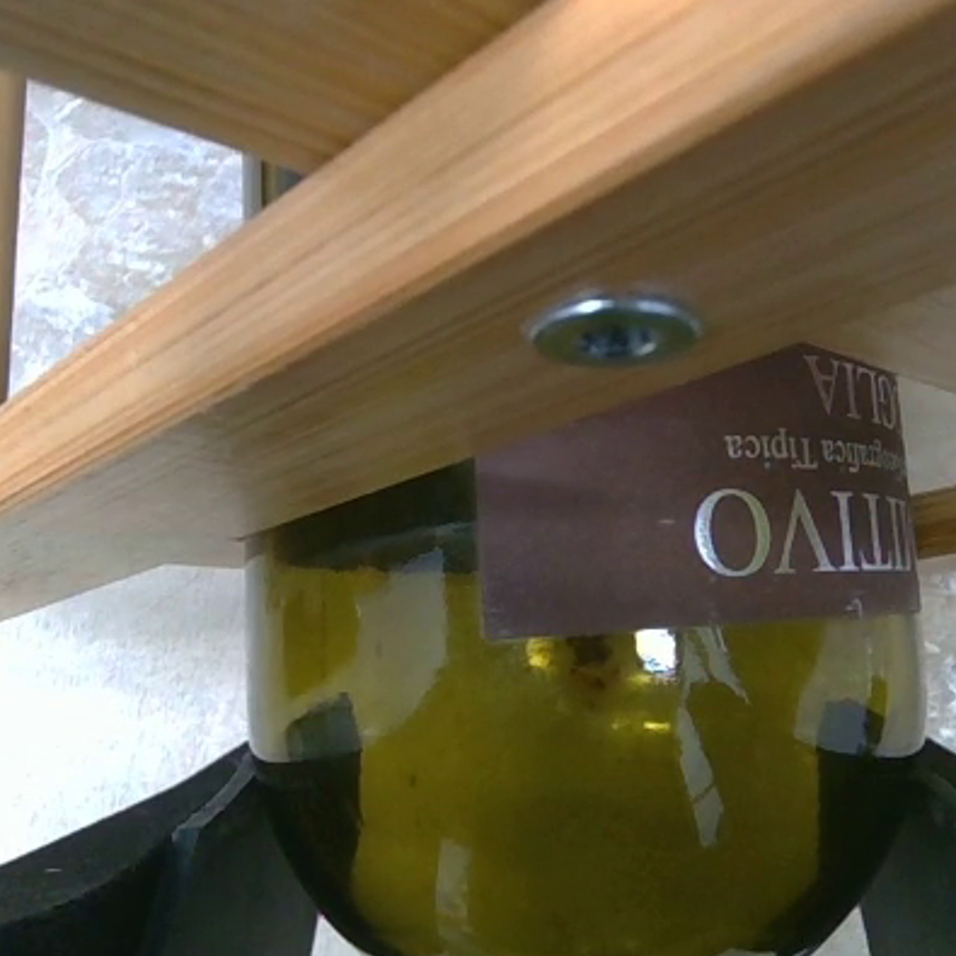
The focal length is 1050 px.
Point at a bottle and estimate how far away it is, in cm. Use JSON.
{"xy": [584, 770], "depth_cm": 8.3}
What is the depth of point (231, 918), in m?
0.091
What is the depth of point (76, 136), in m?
0.224
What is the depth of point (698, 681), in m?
0.083
